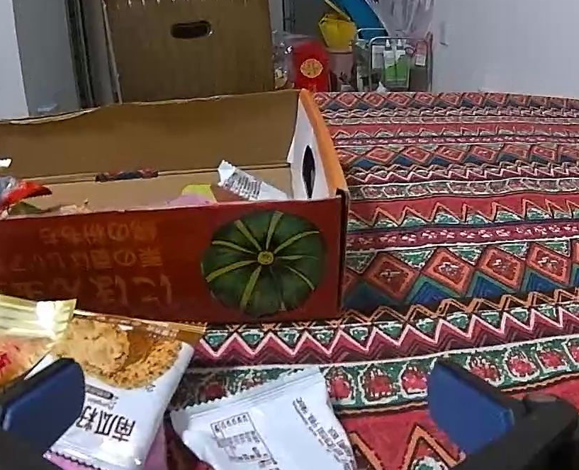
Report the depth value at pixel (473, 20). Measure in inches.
Its depth is about 60.3 in.
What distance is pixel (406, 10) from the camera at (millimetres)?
Pixel (406, 10) sits about 2285 mm away.
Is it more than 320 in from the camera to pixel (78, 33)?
No
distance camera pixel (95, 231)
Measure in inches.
The camera is 9.3 in from pixel (95, 231).
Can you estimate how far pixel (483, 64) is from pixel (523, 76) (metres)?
roughly 0.275 m
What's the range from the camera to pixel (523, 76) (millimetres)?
Looks like 1248 mm.
